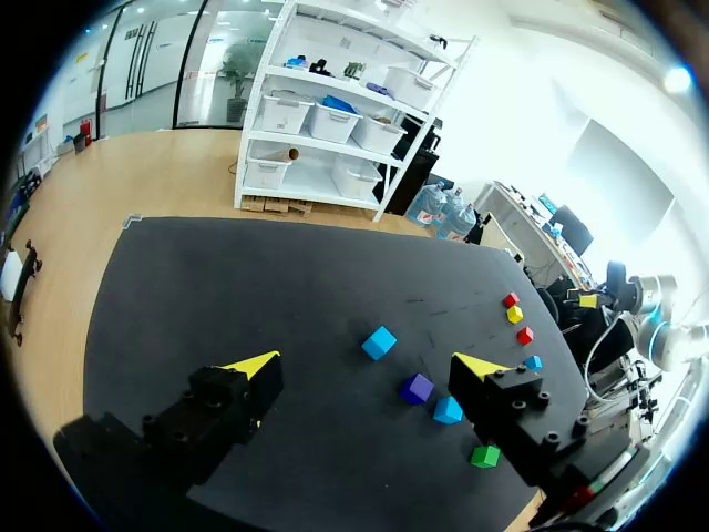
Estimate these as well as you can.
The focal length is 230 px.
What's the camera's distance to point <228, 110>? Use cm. Roughly 195.6 cm.
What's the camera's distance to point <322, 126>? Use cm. Roughly 117.6 cm.
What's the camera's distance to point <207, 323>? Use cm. Roughly 23.3 cm.
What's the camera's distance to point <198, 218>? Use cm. Roughly 32.5 cm.
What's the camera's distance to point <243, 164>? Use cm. Roughly 118.5 cm.
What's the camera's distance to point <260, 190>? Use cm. Roughly 136.4 cm.
